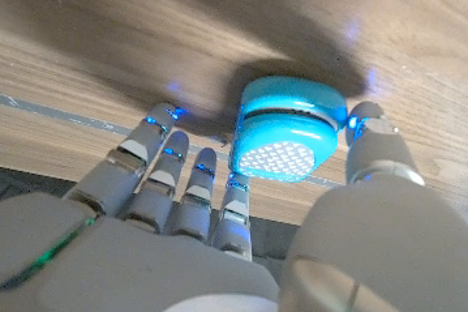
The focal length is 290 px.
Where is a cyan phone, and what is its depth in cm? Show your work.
Pixel: (279, 140)
Endpoints: (237, 120), (336, 138)
Size in the image = √((336 − 237)² + (138 − 120)²) = 101 px
Physical size ≈ 4.2 cm
Depth = focal length × physical size ÷ size in the image = 290 × 4.2 ÷ 101 = 12.1 cm
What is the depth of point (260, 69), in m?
0.134
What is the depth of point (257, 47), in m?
0.122
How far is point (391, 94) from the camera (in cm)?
14.2
